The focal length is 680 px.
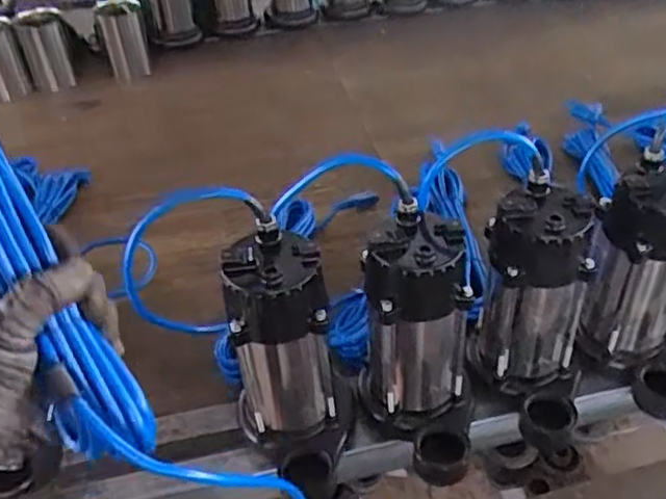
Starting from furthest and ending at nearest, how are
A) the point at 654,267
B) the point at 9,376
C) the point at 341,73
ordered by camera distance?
the point at 341,73, the point at 654,267, the point at 9,376

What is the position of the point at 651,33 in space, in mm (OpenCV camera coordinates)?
(628, -425, 1314)

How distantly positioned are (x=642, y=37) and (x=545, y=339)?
0.854 metres

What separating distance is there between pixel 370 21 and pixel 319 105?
362 mm

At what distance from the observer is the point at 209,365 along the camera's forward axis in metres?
0.786

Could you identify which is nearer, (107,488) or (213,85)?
(107,488)

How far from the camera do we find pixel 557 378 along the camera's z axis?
28.87 inches

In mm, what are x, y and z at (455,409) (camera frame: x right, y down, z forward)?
(128, 168, 706)

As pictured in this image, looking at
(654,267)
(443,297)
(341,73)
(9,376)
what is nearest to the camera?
(9,376)

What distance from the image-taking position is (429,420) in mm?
698

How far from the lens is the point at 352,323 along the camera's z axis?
2.668ft

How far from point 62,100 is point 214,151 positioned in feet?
1.123

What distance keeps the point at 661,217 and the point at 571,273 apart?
0.103 metres

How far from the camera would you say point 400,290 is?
1.998 feet

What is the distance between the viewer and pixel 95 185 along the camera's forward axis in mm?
1102

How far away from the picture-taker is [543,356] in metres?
0.729

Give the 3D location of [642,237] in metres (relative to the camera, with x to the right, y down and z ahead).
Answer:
(0.302, -0.012, 0.650)

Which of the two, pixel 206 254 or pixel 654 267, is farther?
pixel 206 254

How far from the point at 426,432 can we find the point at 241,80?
938mm

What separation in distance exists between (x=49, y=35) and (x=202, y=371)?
0.906 metres

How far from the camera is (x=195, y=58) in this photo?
4.962ft

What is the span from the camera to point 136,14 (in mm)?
1355
